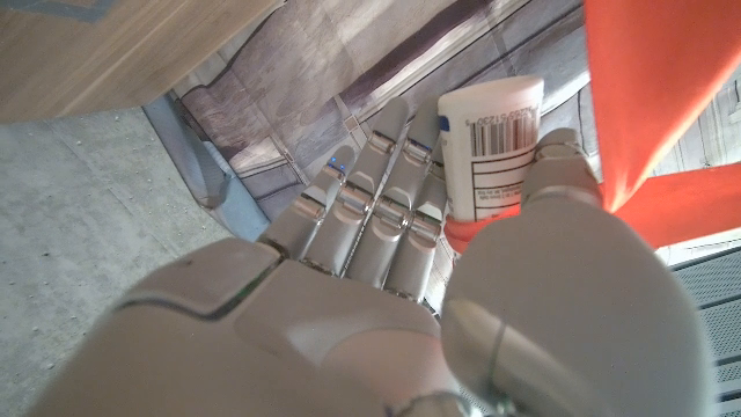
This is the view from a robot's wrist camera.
Give the depth of the barcode label relative to the camera. Use cm. Answer in a sentence.
The barcode label is at a depth of 9.1 cm.
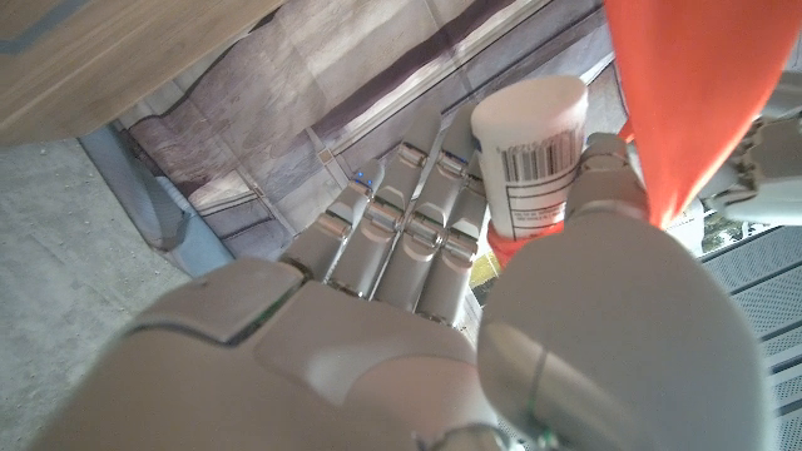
Give the depth of the barcode label relative to the camera. Use cm. Answer in a sentence.
The barcode label is at a depth of 9.1 cm.
